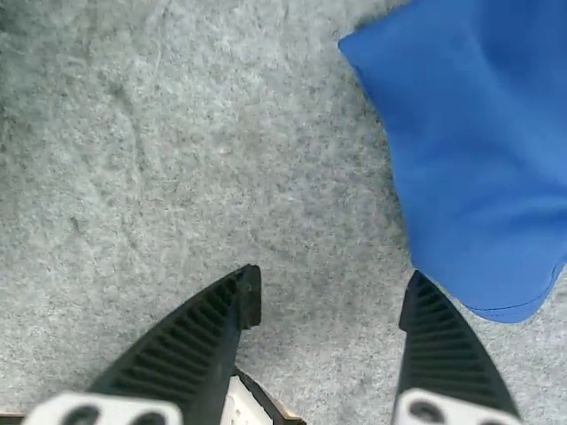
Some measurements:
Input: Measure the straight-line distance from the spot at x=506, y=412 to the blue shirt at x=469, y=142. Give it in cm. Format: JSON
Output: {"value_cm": 12.8}
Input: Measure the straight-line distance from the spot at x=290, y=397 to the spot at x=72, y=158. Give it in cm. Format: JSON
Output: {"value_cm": 19.8}
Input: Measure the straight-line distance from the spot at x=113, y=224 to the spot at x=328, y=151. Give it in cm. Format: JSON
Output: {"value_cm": 12.4}
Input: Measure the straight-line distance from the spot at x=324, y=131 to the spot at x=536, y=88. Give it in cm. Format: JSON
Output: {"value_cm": 9.5}
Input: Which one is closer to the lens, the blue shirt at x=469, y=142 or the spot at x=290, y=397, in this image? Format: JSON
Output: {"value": "blue shirt at x=469, y=142"}
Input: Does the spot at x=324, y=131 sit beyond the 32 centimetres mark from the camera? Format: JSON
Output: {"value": false}
